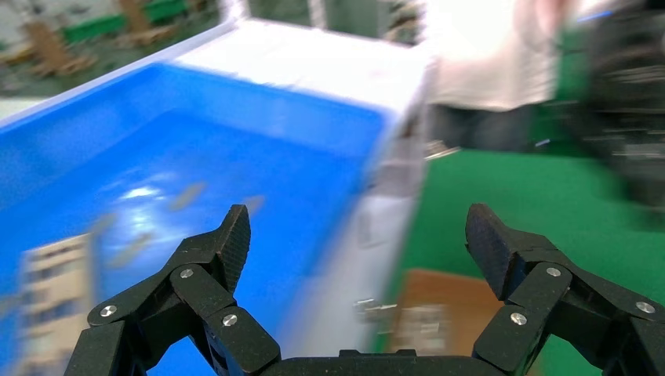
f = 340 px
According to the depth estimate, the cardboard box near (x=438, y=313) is 54 centimeters from the camera.
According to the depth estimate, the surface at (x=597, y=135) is 27 centimeters from the camera.
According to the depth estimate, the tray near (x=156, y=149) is 44 centimeters from the camera.
